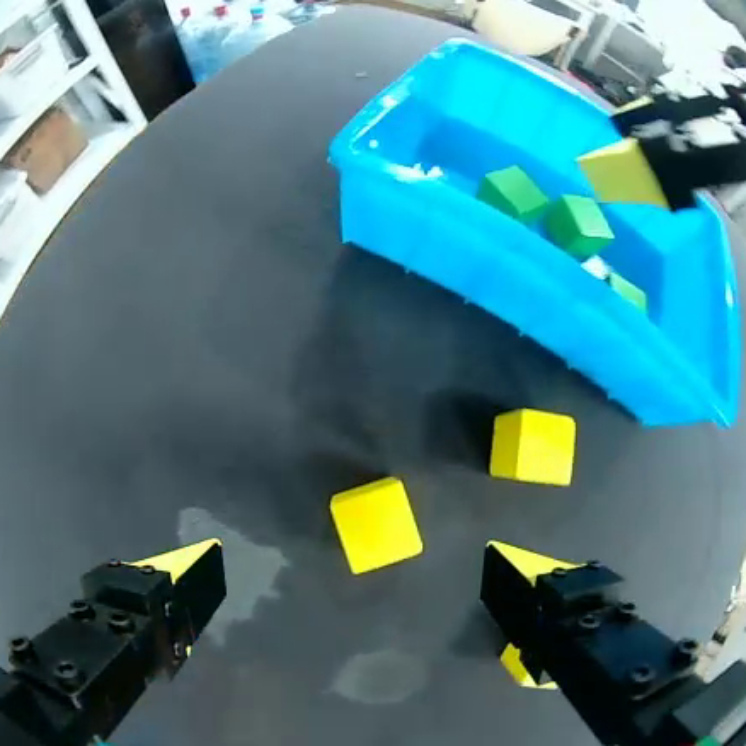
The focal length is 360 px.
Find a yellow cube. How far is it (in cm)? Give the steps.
Location: (375, 520)
Opposite edges: (339, 537), (411, 513)
Apparent size = √((411 - 339)² + (537 - 513)²) = 76 px
Actual size ≈ 3.0 cm
Distance = focal length · actual size / apparent size = 360 · 3.0 / 76 = 14.2 cm
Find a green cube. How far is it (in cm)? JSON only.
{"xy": [576, 222], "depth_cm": 15.0}
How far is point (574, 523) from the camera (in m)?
0.169
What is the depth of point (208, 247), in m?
0.179
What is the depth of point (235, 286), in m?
0.177
